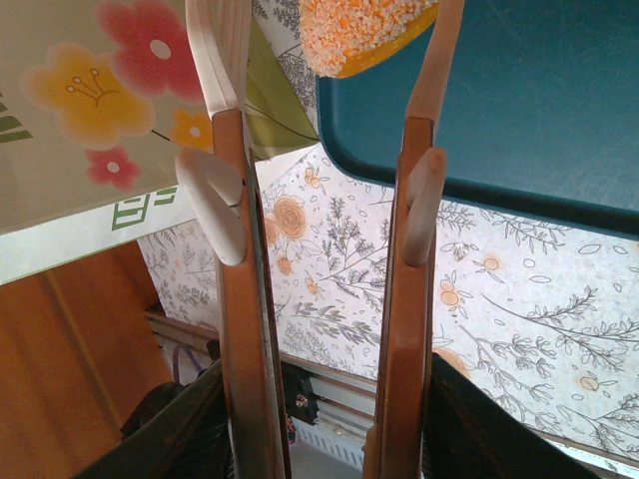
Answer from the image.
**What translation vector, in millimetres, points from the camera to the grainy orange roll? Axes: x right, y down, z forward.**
(21, -100, 181)

